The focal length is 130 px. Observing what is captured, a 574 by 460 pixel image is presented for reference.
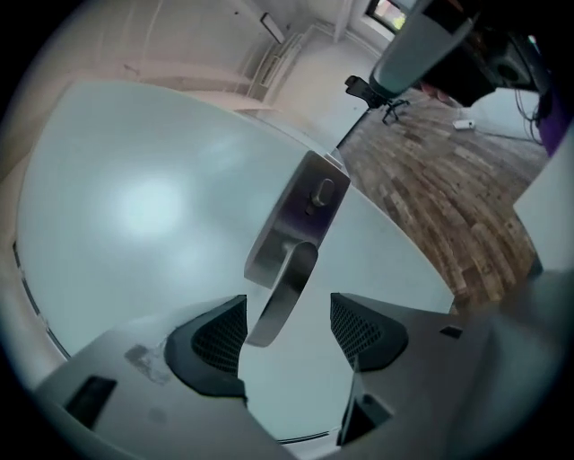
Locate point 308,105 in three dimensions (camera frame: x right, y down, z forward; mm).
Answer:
(558, -3408, 2892)

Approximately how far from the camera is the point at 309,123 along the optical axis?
3.100 meters

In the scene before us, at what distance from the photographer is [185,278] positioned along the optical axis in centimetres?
13.7

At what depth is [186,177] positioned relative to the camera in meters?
0.133

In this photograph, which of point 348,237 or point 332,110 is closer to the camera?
point 348,237

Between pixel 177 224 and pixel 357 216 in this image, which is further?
pixel 357 216

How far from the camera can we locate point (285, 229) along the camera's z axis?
0.160 meters

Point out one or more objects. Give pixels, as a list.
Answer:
- lever [282, 287]

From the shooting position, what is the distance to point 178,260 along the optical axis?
0.135m

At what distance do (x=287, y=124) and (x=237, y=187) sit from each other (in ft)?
11.698

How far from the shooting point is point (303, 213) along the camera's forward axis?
166 millimetres

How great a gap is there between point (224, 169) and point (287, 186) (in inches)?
3.12

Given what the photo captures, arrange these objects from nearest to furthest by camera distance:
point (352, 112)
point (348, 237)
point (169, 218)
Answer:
point (169, 218) → point (348, 237) → point (352, 112)

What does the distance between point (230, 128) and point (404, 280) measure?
0.439m

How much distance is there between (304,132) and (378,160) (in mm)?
2172

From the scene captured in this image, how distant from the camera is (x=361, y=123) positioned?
10.139ft

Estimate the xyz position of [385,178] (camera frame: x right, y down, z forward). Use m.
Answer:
(1.247, -0.676, 1.468)

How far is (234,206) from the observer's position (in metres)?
0.150
